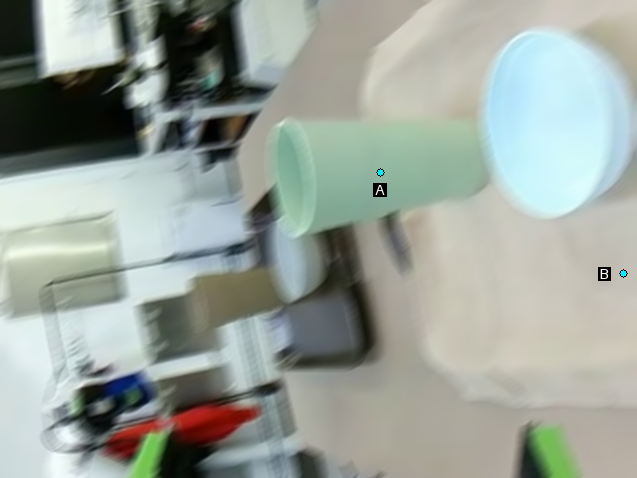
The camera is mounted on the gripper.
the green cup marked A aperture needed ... 7.2 cm
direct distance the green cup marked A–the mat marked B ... 18.3 cm
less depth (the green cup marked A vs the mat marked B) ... The mat
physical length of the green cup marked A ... 17.0 cm
